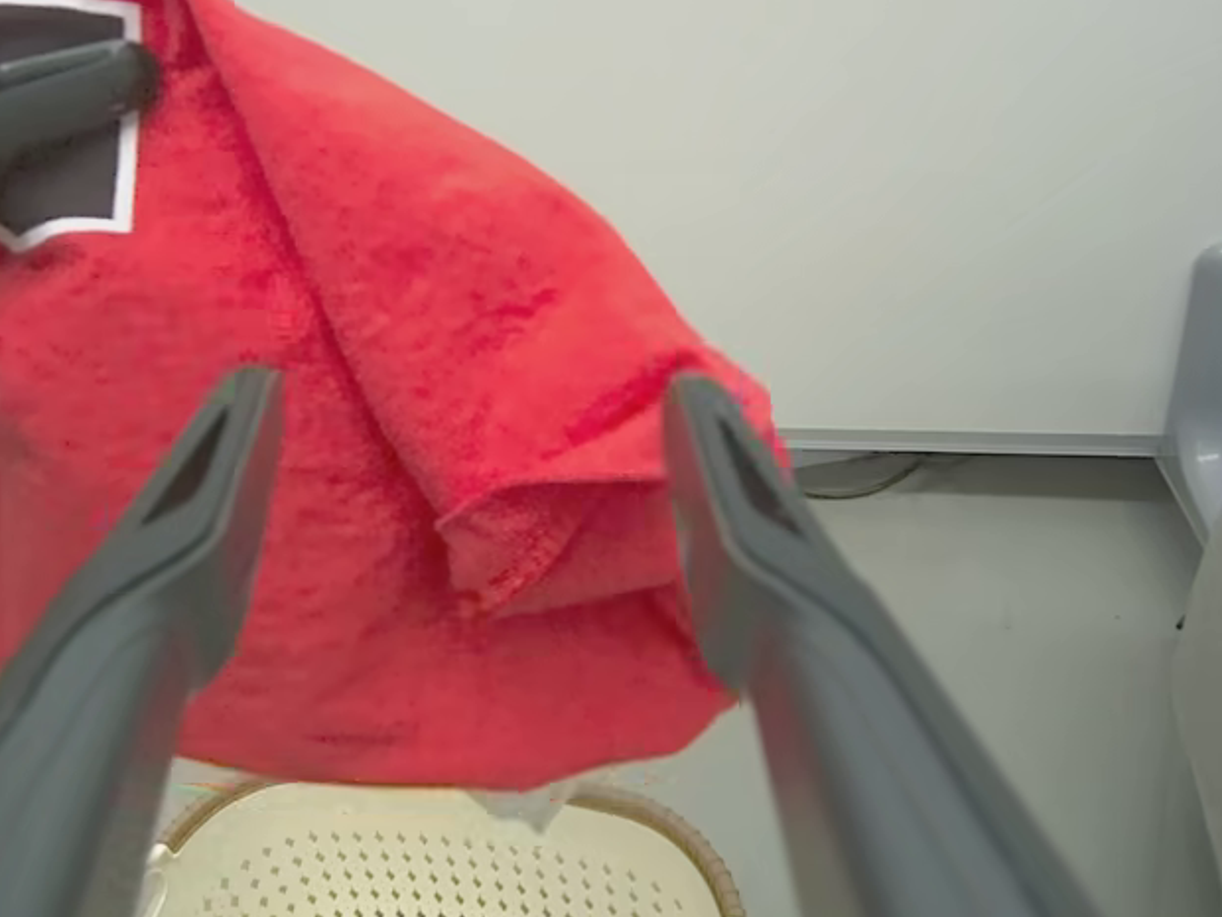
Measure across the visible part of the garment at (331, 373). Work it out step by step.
True size ≈ 12.0 cm
Opposite edges: (272, 26), (401, 782)
Size in the image = √((401 − 272)² + (782 − 26)²) = 767 px
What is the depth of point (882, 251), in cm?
70.6
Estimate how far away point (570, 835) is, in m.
0.48
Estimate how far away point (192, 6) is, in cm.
14.1
